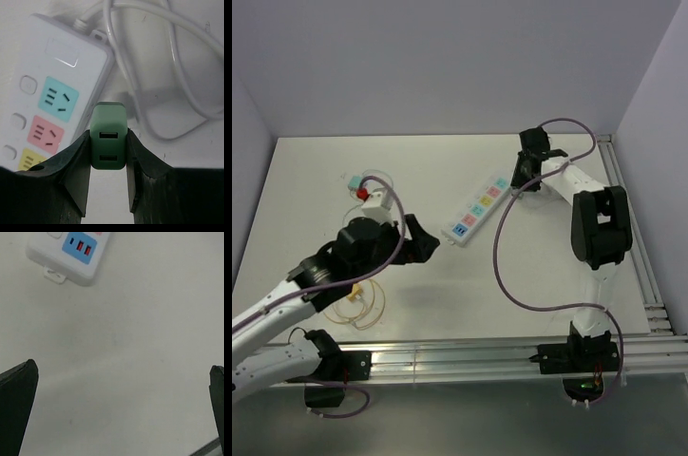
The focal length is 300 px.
**I want to know how far point (203,273) is from the camera. Tell me briefly.**
46.2 centimeters from the camera.

**I want to know how far point (72,280) is from the camera. Tell me briefly.**
35.9 centimeters from the camera.

**I want to know how far point (15,396) is from the camera. Tell me briefly.**
12.7 centimeters from the camera.

**I want to know how far point (103,278) is from the camera. Tell me briefly.**
38.3 centimeters from the camera.

**I want to know how far point (204,251) is from the camera. Tell me briefly.**
46.9 centimeters from the camera.

**I want to know how far point (198,334) is from the camera. Tell me briefly.**
44.2 centimeters from the camera.

**Report the point-to-point distance between point (72,280) and point (204,251). Tell me briefly.**
23.6 centimeters

**What distance is point (119,387) from the camera at? Tell me briefly.**
37.6 centimeters, roughly.

